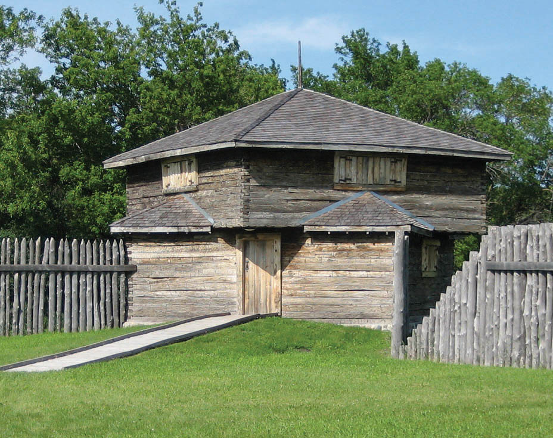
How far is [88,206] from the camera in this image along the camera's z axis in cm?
3356

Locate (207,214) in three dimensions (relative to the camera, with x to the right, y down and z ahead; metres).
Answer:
(-1.88, -0.11, 21.83)

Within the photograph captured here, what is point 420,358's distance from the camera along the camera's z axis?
48.3ft

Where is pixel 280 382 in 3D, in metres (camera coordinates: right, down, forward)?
(0.06, 2.48, 12.12)

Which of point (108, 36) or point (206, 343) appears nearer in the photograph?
point (206, 343)

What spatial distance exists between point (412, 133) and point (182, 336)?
10.3 meters

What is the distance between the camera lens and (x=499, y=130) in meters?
39.7

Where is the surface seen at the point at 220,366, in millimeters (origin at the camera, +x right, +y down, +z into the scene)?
(-982, 2605, 14078)

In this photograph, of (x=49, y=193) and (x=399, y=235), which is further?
(x=49, y=193)

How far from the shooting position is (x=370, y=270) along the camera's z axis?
20.7 meters

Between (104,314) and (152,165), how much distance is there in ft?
17.6

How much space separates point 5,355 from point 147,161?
8.87m

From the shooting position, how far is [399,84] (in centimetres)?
4409

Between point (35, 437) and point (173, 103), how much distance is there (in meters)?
29.4

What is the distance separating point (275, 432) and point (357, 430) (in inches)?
36.1

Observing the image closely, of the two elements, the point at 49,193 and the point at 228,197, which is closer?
the point at 228,197

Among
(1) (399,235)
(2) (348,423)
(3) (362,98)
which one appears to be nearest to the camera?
(2) (348,423)

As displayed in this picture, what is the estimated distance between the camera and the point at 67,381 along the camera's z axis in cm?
1228

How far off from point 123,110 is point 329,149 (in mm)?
19561

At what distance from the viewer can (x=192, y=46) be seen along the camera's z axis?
39188 mm

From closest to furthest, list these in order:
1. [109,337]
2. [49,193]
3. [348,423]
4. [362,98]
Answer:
[348,423]
[109,337]
[49,193]
[362,98]

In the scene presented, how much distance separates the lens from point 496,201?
1645 inches

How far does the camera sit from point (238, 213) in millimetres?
21109
